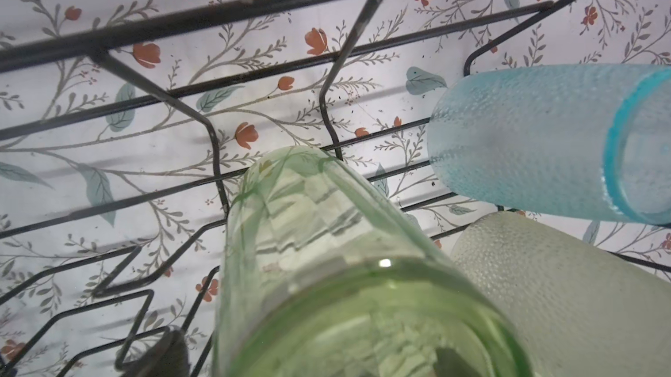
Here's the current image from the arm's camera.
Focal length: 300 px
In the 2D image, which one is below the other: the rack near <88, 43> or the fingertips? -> the fingertips
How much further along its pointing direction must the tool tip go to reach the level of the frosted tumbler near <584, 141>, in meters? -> 0.039 m
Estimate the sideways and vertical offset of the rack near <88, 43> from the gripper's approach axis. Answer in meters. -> left: 0.059 m, then up: 0.082 m
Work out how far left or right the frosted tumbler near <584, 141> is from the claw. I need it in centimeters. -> right: 9.8 cm
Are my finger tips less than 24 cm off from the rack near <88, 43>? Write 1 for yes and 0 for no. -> 1
